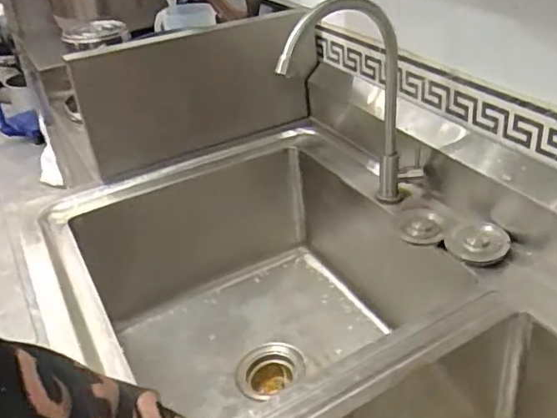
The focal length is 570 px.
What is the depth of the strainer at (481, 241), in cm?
76.1
